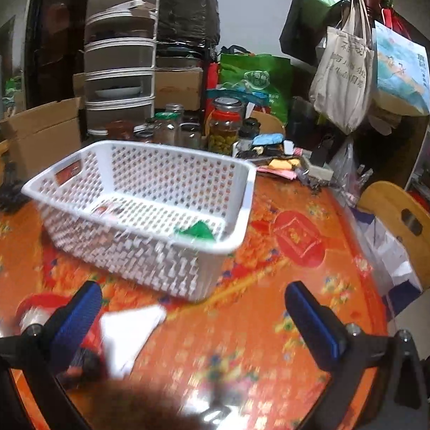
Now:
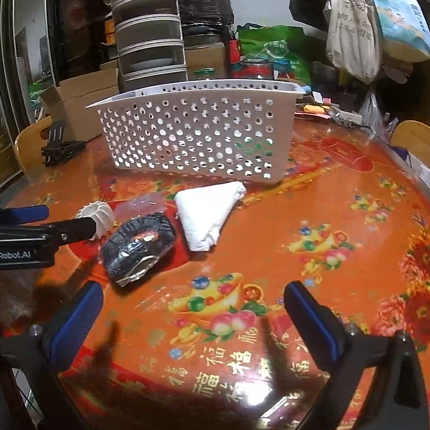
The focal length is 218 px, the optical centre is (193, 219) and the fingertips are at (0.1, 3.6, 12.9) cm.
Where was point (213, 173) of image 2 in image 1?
[142, 280]
